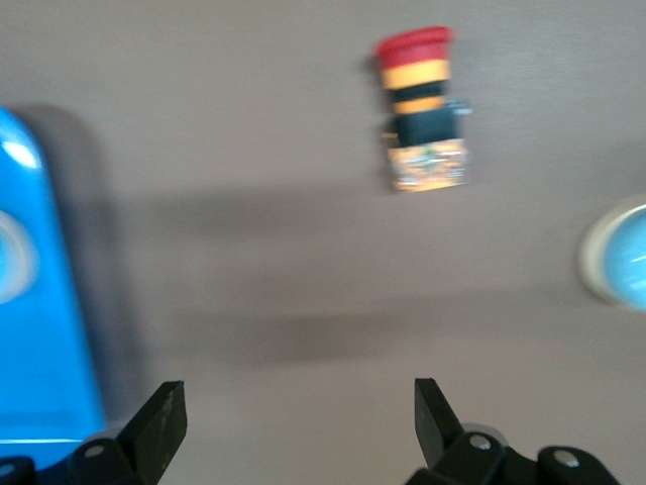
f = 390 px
- What's the distance from my viewpoint to the point at 344,88?
- 0.218 meters
- How far is the point at 465,320 from me, looking through this camera?
- 0.245 meters
- How far away does the point at 441,231 sit from the point where this was shot?
- 0.234 meters
- Along the viewing direction, how far away is the point at 277,75?
- 0.220 meters
